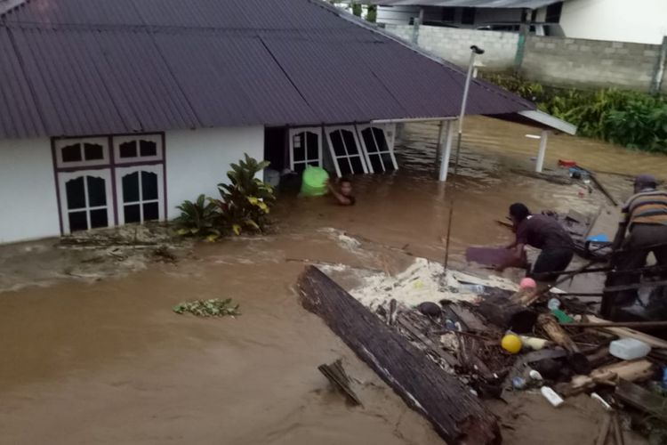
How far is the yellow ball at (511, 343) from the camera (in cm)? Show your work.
Opposite edges: (500, 343), (522, 343)
True size ≈ 27.6 cm
Size in pixels = 522 − 500 = 22 px
Focal length ≈ 590 px
Distance = focal length × true size / size in pixels = 590 × 27.6 / 22 = 740.2 cm
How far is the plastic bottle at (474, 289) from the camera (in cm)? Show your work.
Opposite edges: (461, 287), (484, 289)
True size ≈ 35.0 cm
Size in pixels = √((484 − 461)² + (289 − 287)²) = 23 px
Distance = focal length × true size / size in pixels = 590 × 35.0 / 23 = 897.8 cm
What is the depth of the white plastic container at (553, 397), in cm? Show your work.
Opposite edges: (541, 387), (561, 405)
True size ≈ 30.8 cm
Size in pixels = √((561 − 541)² + (405 − 387)²) = 27 px
Distance = focal length × true size / size in pixels = 590 × 30.8 / 27 = 673.0 cm
